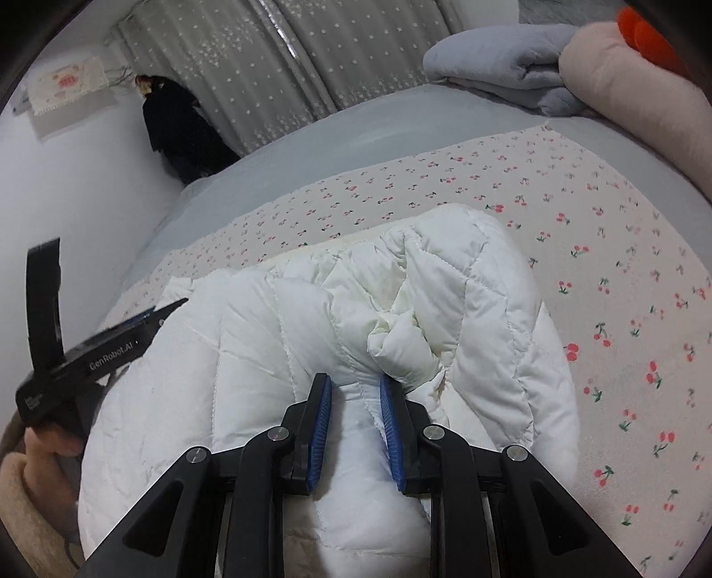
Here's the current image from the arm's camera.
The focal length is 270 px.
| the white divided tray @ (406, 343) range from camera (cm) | Not in view. |
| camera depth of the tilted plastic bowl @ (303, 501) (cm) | Not in frame. |
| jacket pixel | (311, 311) |
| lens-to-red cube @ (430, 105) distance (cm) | Not found. |
